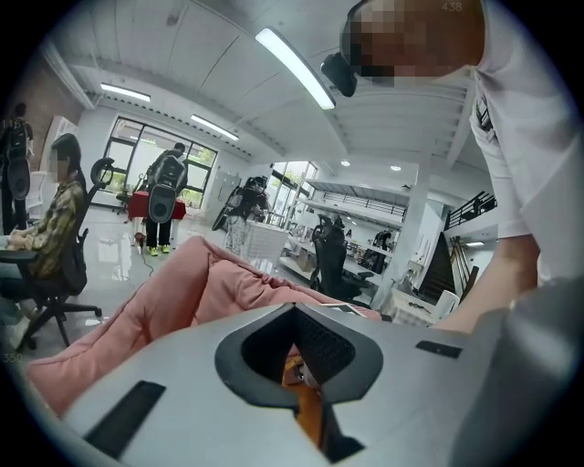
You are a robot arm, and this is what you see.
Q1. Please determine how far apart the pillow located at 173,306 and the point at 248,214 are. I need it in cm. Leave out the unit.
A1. 199

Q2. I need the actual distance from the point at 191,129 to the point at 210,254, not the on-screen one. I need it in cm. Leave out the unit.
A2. 516

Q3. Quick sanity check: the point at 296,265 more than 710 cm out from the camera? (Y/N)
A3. N

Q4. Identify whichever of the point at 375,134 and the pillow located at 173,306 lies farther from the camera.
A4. point at 375,134

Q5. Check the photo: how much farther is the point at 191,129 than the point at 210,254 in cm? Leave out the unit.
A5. 267

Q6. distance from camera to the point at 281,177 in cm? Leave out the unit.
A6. 518

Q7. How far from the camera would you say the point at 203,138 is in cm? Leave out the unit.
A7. 343

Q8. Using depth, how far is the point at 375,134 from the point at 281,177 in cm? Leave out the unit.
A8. 383

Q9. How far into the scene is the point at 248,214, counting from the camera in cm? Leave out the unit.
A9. 217

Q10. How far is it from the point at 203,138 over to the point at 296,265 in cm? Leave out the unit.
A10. 482

